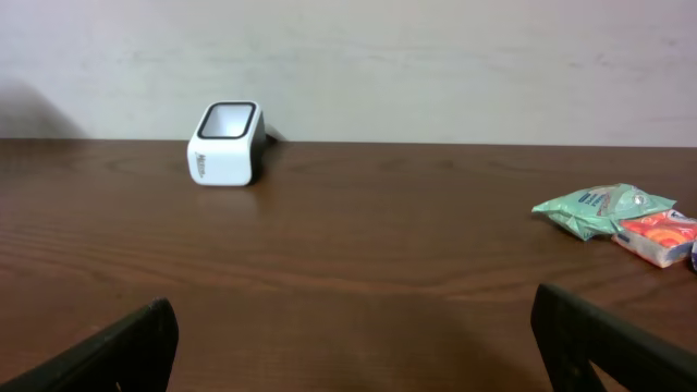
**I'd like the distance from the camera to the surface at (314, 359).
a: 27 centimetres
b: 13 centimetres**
a

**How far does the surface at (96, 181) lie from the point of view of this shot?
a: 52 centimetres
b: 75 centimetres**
a

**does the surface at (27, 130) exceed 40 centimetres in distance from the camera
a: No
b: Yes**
b

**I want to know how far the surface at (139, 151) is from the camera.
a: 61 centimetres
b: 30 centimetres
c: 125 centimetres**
a

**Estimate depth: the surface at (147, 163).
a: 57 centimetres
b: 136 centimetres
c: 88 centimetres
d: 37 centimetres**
a

